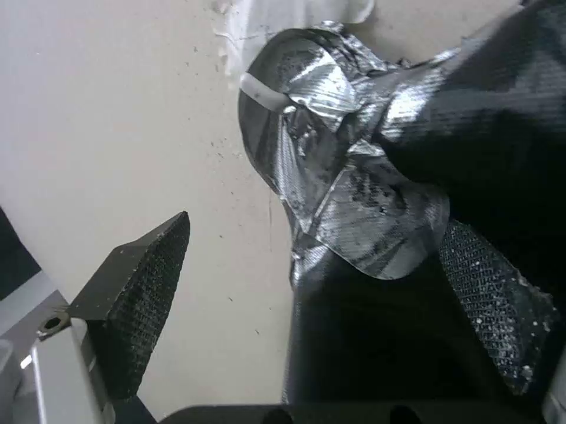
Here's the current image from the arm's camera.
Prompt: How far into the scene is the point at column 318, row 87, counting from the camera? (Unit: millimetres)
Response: 120 millimetres

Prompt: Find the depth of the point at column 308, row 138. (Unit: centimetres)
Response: 12.2 centimetres

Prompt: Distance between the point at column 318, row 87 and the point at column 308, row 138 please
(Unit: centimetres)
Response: 1.6 centimetres

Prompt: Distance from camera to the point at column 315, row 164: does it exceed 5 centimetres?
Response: yes

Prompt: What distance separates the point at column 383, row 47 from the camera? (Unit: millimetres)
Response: 137 millimetres

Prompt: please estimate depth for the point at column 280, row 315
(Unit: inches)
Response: 11.0 inches

